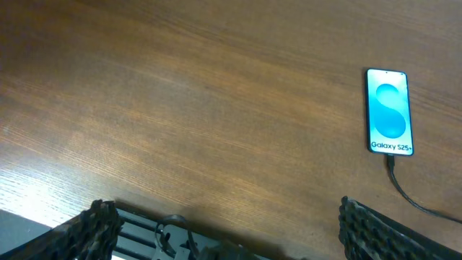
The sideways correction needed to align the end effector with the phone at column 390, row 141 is 27.4 cm right.
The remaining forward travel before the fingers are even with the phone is 28.0 cm.
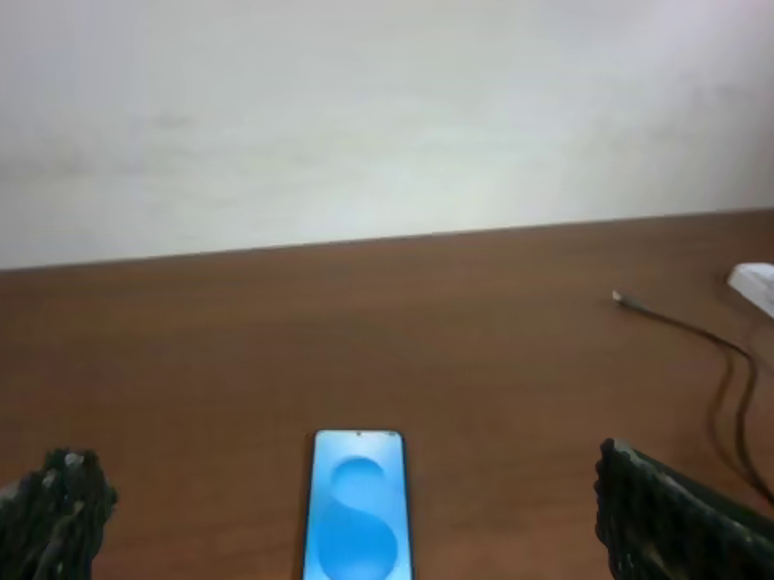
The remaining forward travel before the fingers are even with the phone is 18.4 cm.
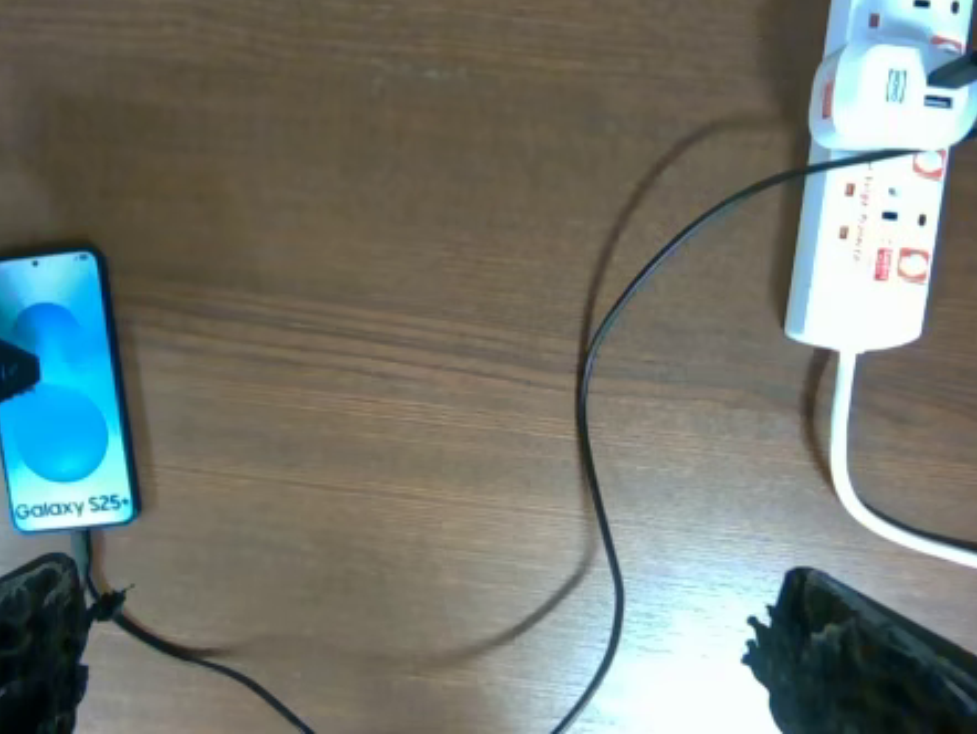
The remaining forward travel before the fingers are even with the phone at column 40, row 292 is 30.4 cm.
